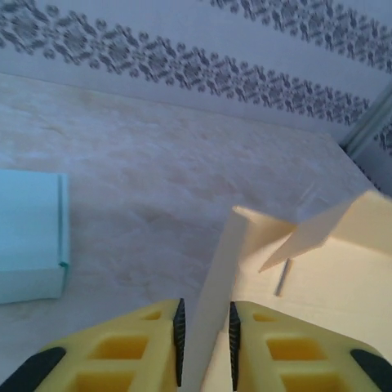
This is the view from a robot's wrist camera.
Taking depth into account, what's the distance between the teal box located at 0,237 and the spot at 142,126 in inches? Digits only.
11.2
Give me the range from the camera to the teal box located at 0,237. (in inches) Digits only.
9.3
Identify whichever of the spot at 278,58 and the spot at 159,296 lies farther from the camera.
spot at 278,58
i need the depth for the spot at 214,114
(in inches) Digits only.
23.4
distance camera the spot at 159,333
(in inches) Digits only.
2.7
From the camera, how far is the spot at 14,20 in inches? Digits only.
15.9
